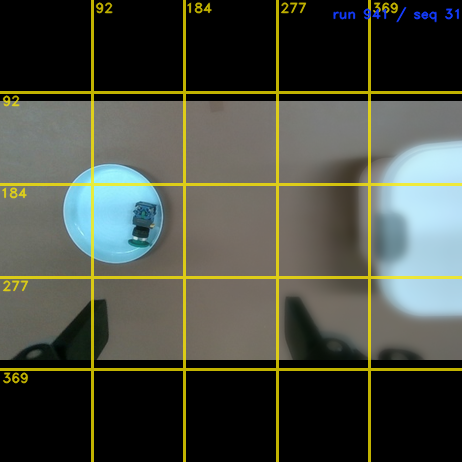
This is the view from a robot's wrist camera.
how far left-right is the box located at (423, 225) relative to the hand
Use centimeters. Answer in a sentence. Taken left-right from the claw, the box located at (423, 225) is located 27.7 cm right.
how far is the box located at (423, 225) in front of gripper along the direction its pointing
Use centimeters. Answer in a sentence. Projected onto the approach axis, the distance from the fingertips to the box located at (423, 225) comes to 22.1 cm.
